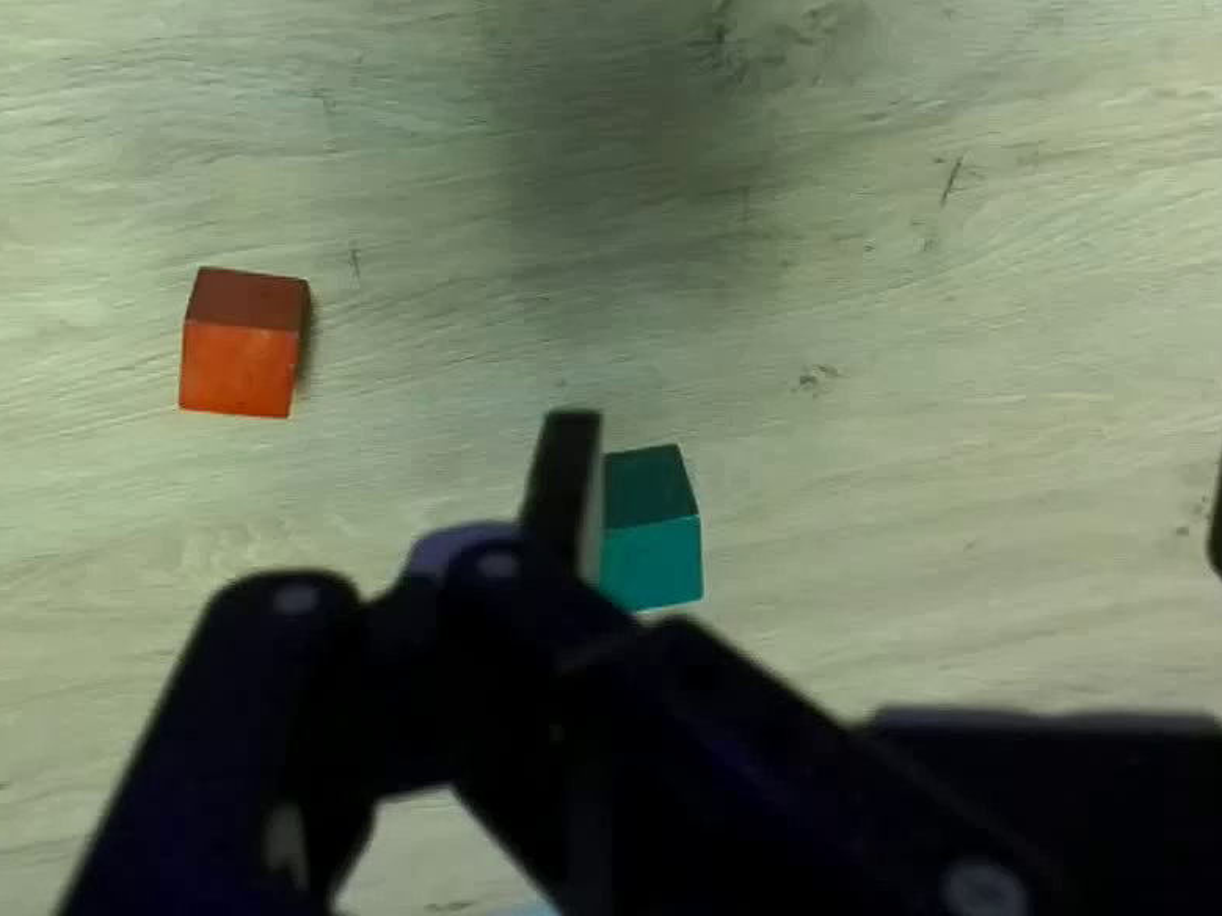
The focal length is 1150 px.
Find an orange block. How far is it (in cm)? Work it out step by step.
Location: (242, 342)
Endpoints: (239, 414), (252, 274)
Apparent size = sqrt((252 - 239)^2 + (414 - 274)^2) = 141 px
Actual size: about 5.4 cm
Depth = focal length * actual size / apparent size = 1150 * 5.4 / 141 = 44.0 cm
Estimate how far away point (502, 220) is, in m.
0.436
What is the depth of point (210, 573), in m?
0.496
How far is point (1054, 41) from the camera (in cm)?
44.5
